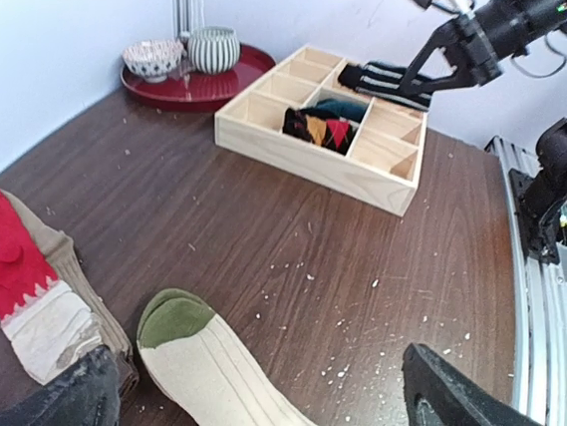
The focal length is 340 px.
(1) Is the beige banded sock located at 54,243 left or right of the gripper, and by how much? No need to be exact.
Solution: Left 21 centimetres.
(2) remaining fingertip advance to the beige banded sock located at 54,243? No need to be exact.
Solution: 18 centimetres.
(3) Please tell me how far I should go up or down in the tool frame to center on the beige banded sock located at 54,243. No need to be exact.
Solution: Down 8 centimetres.
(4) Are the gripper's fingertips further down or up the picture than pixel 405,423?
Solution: Up.
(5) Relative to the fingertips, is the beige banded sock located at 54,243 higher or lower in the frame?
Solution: Higher.
